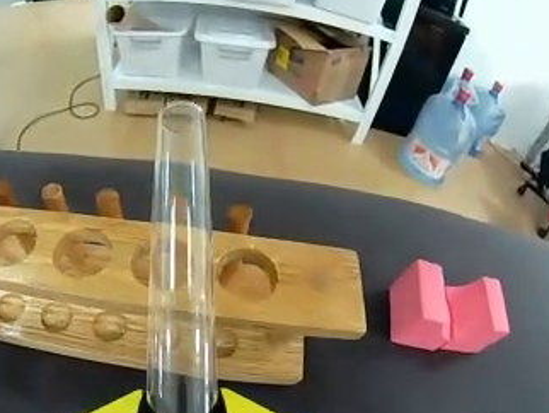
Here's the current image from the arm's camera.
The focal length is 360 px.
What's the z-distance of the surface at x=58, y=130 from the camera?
Maybe 136.6 cm.
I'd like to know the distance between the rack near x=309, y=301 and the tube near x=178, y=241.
Just about 5.0 cm.
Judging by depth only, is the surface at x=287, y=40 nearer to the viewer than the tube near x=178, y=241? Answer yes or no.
no
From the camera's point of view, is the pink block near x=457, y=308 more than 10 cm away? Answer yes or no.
yes
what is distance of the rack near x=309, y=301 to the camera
That's 12.3 cm.
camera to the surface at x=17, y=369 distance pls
About 14.3 cm.
